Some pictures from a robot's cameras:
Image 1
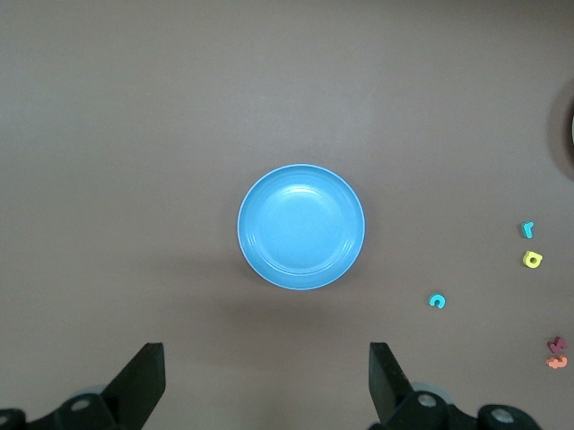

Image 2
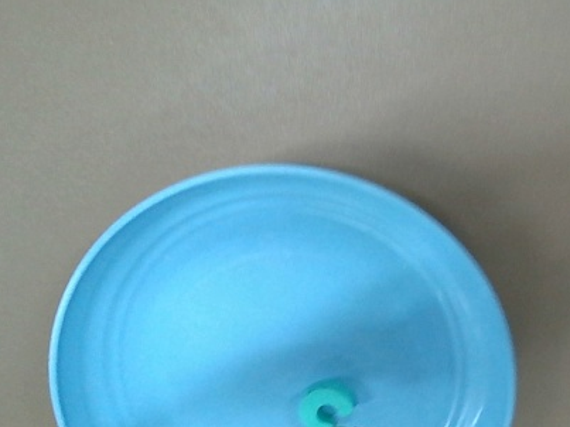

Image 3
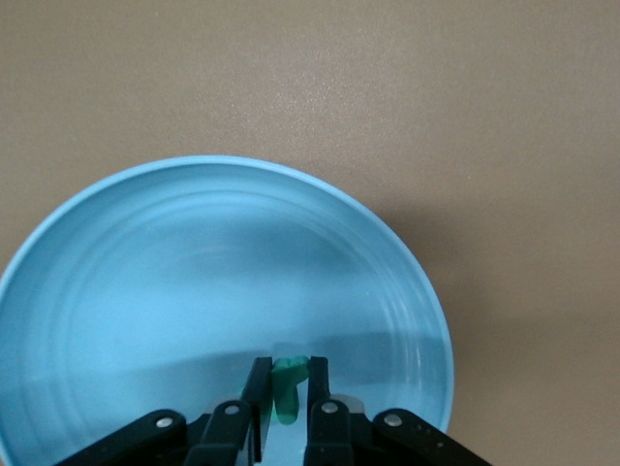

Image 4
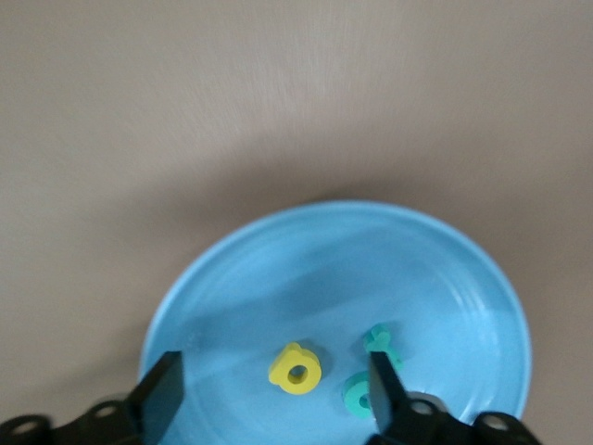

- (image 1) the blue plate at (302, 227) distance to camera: 56.0 centimeters
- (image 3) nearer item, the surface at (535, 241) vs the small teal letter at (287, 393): the small teal letter at (287, 393)
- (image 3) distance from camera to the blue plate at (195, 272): 17.1 centimeters
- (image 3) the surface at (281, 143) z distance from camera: 16.8 centimeters
